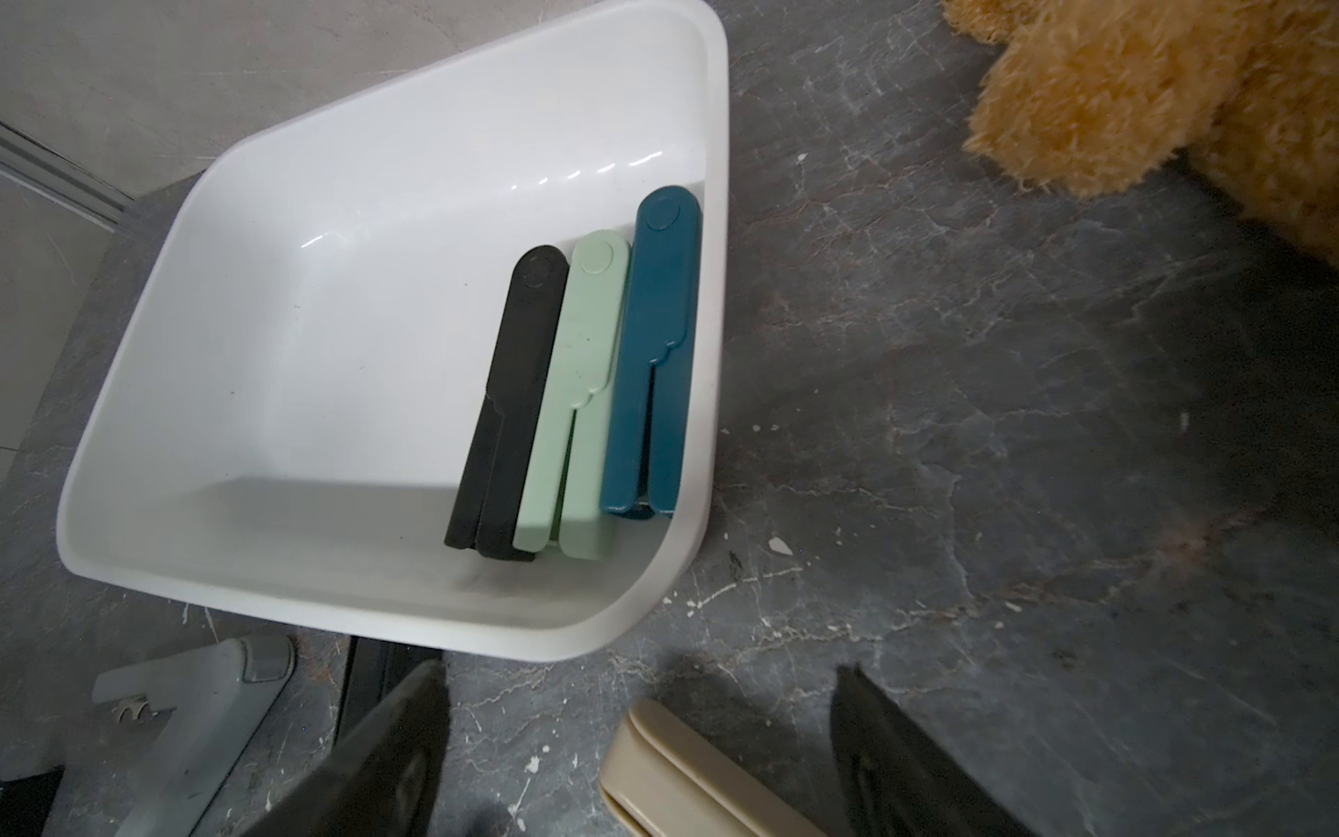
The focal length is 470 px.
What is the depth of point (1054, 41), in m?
0.128
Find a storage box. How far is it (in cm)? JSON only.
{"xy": [289, 326], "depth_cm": 32.7}
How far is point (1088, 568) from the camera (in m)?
0.152
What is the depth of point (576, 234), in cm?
26.4
